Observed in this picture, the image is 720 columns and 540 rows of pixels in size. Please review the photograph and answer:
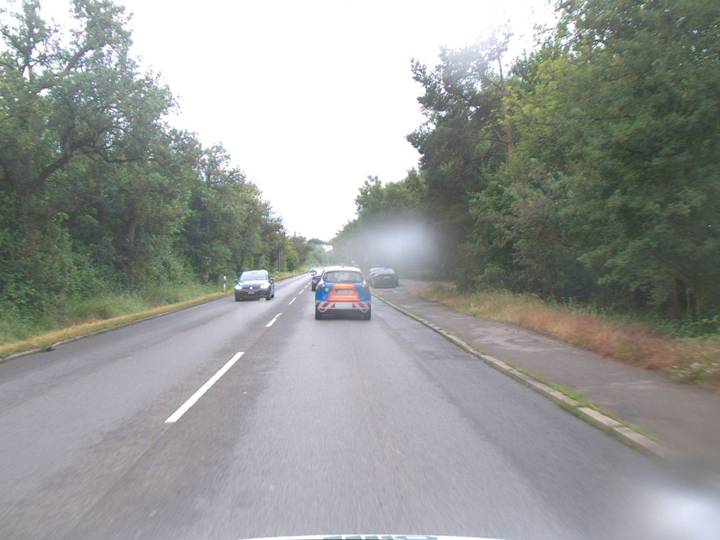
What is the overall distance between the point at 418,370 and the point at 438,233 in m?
18.2

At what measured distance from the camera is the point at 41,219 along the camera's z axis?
23.3 m

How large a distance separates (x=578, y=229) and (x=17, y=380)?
56.2 ft

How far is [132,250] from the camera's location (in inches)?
1341

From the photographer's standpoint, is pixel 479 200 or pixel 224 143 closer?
pixel 479 200

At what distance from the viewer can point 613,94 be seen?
15.1 meters

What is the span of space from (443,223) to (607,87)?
44.9 feet

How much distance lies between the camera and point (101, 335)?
60.2 feet

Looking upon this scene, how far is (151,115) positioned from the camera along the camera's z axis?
70.8 ft

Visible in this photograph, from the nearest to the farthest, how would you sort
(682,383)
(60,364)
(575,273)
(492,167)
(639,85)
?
(682,383), (60,364), (639,85), (575,273), (492,167)

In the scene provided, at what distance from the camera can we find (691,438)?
6603 millimetres

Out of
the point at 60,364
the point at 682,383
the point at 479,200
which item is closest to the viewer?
the point at 682,383

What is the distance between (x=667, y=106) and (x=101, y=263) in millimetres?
25321

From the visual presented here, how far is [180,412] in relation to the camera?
7716 mm

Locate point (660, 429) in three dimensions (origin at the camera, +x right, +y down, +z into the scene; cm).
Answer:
(284, 144, 694)

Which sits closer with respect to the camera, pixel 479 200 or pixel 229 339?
pixel 229 339

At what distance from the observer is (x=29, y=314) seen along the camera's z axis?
2147cm

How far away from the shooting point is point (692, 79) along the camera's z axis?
13.6 meters

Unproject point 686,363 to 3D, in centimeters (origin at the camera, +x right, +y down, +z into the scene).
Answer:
(423, 116, 954)

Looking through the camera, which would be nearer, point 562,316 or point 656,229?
point 656,229

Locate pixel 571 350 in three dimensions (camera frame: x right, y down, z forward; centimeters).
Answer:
(371, 135, 1286)

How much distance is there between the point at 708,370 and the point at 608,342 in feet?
11.1

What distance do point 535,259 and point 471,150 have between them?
10836mm
